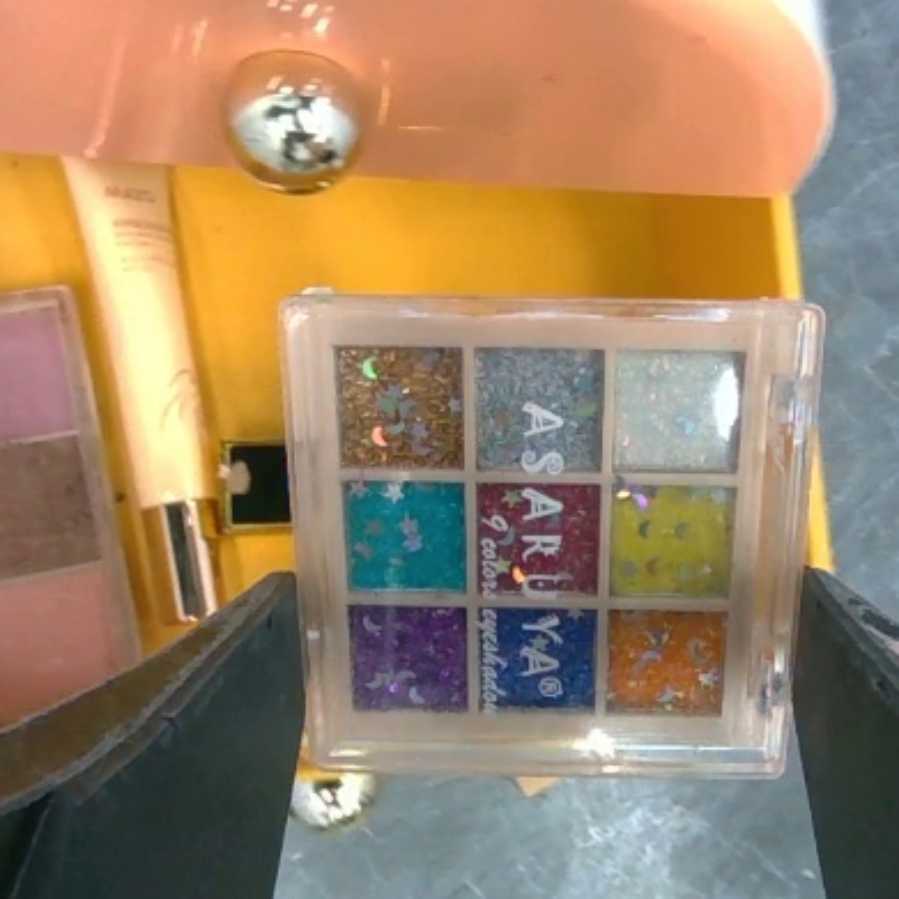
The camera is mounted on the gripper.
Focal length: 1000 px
- How far should the jaws open to grab the multicolour glitter eyeshadow palette @ (550, 449), in cm? Reply in plain English.
- It's about 6.7 cm across.
- Which object, the pale tube @ (123, 208) or the multicolour glitter eyeshadow palette @ (550, 449), has more distance to the camera? Reply in plain English.
- Farther: the pale tube
